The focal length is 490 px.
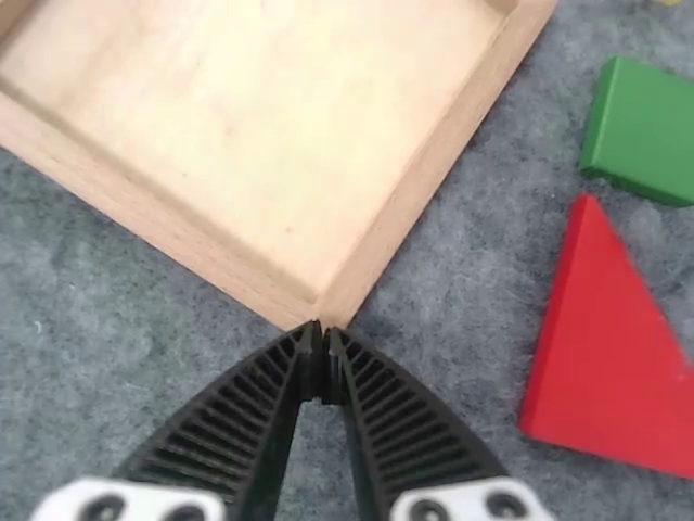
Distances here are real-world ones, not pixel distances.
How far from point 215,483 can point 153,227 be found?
0.217 feet

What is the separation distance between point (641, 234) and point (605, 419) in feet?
0.180

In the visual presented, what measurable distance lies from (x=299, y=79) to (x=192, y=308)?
0.069m

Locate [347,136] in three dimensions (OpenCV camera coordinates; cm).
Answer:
(-0.3, -3.5, 13.6)

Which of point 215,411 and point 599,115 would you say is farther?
point 599,115

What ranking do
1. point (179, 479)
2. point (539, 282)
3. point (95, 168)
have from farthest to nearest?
point (539, 282) → point (95, 168) → point (179, 479)

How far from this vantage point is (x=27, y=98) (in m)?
0.126

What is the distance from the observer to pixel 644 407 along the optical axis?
13.4 centimetres

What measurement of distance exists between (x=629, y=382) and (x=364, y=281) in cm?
7.8

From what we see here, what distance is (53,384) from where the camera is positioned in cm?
12.6

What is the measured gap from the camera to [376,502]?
73 millimetres

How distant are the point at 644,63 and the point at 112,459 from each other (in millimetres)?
190

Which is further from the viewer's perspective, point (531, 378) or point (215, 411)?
point (531, 378)

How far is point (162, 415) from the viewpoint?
128mm

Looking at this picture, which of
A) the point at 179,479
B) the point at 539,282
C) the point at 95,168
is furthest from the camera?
the point at 539,282

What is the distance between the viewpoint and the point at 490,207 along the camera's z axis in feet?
0.466

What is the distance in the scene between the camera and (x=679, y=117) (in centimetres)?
14.3

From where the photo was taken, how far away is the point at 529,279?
0.464 feet

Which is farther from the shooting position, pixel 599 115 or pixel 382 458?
pixel 599 115

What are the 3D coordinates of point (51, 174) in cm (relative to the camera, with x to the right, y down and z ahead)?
(-7.1, -2.0, 11.4)

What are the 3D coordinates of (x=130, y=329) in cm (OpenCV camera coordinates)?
(-6.0, 1.8, 12.9)

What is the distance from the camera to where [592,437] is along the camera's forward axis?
0.132 metres

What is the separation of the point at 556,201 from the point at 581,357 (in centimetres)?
4.5
